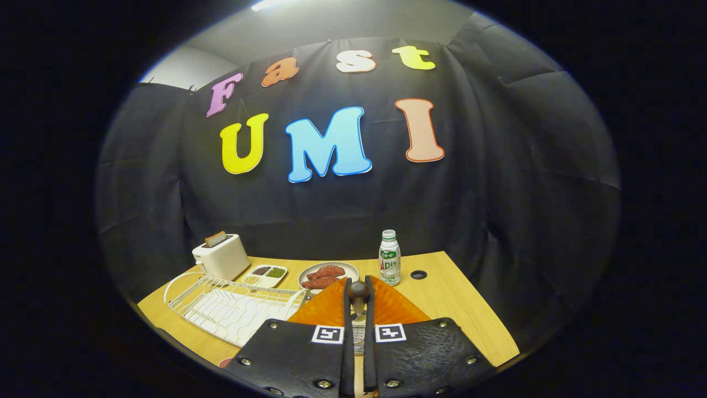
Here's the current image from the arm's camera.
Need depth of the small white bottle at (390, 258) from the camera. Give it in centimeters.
45.5 cm
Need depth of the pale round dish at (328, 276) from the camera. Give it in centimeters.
54.3 cm
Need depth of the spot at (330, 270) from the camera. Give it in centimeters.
57.5 cm
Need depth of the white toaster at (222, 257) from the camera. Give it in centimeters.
49.3 cm
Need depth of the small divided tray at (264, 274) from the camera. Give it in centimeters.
56.2 cm
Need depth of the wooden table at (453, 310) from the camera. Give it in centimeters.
32.6 cm
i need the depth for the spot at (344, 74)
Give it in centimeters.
59.0 cm
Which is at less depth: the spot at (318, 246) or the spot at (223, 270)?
the spot at (223, 270)
